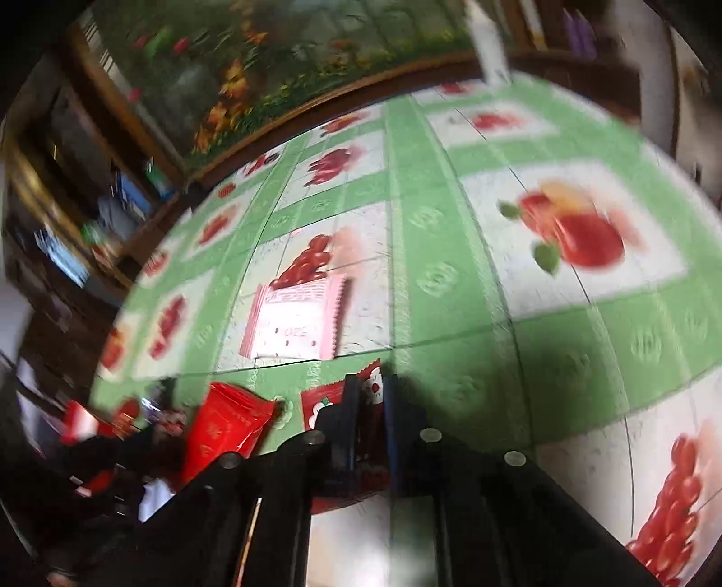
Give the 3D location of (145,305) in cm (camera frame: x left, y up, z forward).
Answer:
(36.8, 0.9, 35.2)

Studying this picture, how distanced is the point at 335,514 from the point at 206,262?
1.044ft

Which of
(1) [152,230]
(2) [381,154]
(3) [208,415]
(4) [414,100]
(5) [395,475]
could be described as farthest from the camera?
(1) [152,230]

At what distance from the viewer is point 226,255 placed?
288 millimetres

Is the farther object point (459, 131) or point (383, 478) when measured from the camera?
point (459, 131)

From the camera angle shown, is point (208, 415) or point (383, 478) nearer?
point (383, 478)

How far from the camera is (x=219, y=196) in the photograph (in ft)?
1.56

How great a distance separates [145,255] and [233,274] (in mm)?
1625

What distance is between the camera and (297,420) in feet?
0.45

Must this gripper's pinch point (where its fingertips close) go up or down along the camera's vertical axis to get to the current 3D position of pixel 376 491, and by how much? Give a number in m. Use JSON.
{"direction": "down", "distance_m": 0.035}

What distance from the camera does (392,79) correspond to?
2.642 ft

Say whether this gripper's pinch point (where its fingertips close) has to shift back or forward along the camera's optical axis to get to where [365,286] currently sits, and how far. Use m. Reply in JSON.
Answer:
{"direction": "forward", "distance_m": 0.042}

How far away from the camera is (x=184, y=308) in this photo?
0.27 meters

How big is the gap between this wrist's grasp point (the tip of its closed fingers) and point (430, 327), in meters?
0.04

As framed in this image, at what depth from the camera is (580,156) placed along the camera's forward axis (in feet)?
0.53

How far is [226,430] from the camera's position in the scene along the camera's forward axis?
5.30 inches

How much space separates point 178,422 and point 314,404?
0.11 meters

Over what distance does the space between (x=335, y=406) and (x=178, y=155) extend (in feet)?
5.30

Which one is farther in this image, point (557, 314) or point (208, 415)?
point (208, 415)

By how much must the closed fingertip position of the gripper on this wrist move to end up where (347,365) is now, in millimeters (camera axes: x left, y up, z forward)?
(12, 7, 16)

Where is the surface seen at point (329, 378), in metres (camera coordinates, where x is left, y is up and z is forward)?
(0.021, -0.036, 0.145)

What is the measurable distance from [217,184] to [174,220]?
94.0 cm

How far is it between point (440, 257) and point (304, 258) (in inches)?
4.26

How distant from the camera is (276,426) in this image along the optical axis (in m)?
0.14

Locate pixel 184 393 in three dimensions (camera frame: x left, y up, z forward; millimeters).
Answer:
(154, -69, 188)

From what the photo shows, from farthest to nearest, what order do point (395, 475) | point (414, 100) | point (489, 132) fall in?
point (414, 100), point (489, 132), point (395, 475)

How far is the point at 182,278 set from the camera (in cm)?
31.9
